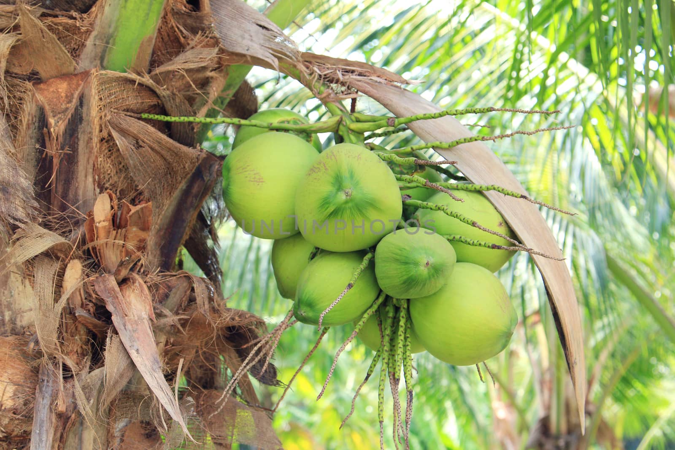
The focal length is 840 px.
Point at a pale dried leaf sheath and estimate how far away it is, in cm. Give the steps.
Location: (508, 207)
Endpoints: (368, 80), (584, 418)
Apparent size = √((584 − 368)² + (418 − 80)²) = 401 px
Actual size ≈ 76.7 cm
Depth = focal length × actual size ÷ apparent size = 840 × 76.7 ÷ 401 = 160.7 cm
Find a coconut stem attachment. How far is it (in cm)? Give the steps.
Location: (438, 114)
Endpoints: (349, 127), (557, 111)
Apparent size = √((557 − 349)² + (127 − 111)²) = 209 px
Actual size ≈ 40.3 cm
Depth = focal length × actual size ÷ apparent size = 840 × 40.3 ÷ 209 = 162.0 cm
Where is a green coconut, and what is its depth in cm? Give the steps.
Location: (465, 316)
Endpoints: (420, 342), (506, 292)
Apparent size = √((506 − 420)² + (342 − 292)²) = 99 px
Actual size ≈ 17.3 cm
Depth = focal length × actual size ÷ apparent size = 840 × 17.3 ÷ 99 = 146.8 cm
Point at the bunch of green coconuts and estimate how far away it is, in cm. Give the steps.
Location: (373, 244)
Endpoints: (233, 151), (510, 335)
Apparent size = √((510 − 233)² + (335 − 151)²) = 333 px
Actual size ≈ 59.1 cm
Depth = focal length × actual size ÷ apparent size = 840 × 59.1 ÷ 333 = 149.1 cm
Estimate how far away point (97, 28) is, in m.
1.599
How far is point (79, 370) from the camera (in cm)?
145.8
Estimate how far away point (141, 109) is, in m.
1.646
